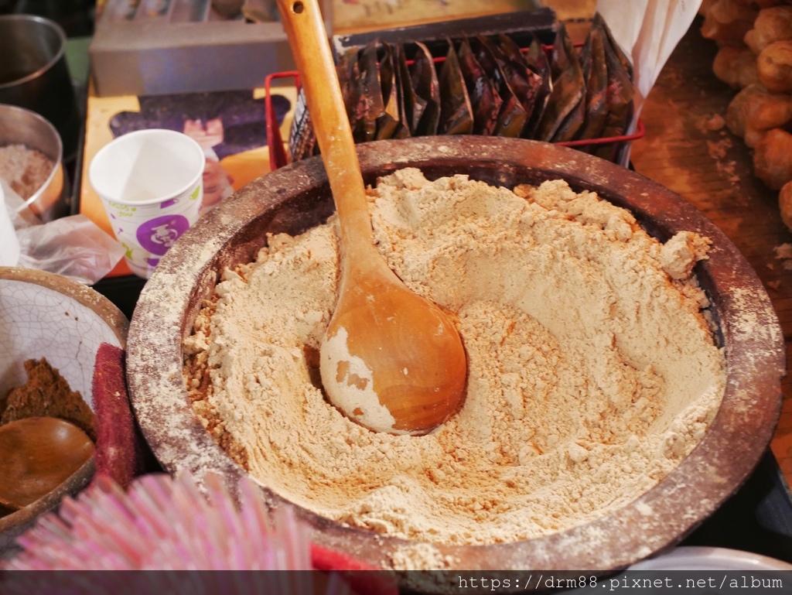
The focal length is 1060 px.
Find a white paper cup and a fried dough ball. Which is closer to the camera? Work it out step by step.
White paper cup: pixel (150, 191), depth ≈ 71.2 cm
Fried dough ball: pixel (735, 66), depth ≈ 79.5 cm
Compare the depths: 71.2 < 79.5
Closer to the camera: white paper cup
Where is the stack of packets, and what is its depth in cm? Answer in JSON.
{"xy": [484, 90], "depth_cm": 68.0}
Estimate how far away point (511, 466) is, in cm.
56.7
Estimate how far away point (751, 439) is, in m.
0.517
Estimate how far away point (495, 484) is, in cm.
55.4
